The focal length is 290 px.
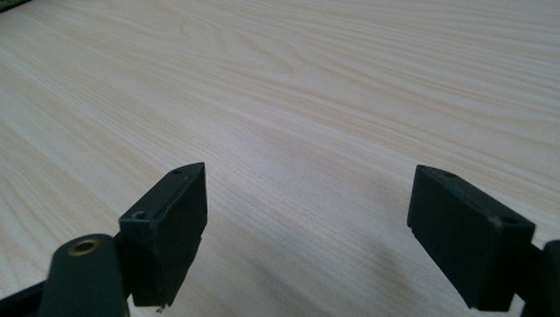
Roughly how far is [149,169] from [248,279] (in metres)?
0.078

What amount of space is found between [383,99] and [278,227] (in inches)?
3.84

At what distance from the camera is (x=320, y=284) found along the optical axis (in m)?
0.108

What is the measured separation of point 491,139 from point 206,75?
169 mm

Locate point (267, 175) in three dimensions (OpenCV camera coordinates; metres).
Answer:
(-0.006, 0.008, 0.140)

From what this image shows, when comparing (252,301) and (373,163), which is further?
(373,163)

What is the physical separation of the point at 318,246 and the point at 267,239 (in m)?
0.022

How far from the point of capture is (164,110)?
0.573 ft

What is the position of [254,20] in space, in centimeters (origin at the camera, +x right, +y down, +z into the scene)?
(-2.0, -11.2, 23.2)

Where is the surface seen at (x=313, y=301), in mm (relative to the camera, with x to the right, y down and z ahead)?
(13, 53, 105)

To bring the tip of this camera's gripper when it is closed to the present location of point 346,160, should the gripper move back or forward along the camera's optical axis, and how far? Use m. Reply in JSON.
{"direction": "forward", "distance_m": 0.029}

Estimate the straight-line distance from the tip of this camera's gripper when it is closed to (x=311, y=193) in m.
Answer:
0.023

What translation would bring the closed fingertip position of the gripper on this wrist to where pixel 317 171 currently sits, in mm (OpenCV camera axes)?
(10, 0, 27)

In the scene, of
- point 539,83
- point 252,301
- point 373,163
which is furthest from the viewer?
point 539,83

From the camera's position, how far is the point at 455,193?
0.073 m

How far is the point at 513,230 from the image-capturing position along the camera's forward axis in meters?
0.059

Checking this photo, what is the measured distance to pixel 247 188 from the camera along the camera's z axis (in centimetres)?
13.7

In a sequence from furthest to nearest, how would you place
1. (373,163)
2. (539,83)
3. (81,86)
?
(81,86) → (539,83) → (373,163)

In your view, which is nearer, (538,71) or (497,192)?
(497,192)

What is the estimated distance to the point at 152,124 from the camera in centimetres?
16.8

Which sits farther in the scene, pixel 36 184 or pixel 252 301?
pixel 36 184

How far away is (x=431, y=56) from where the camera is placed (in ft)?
0.613

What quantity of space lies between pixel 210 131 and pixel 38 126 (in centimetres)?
11.1

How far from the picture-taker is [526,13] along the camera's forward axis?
8.15 inches

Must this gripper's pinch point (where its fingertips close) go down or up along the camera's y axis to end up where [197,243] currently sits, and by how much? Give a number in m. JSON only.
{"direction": "down", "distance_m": 0.020}

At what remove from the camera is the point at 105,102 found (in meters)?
0.184

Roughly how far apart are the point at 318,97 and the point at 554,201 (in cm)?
11.8
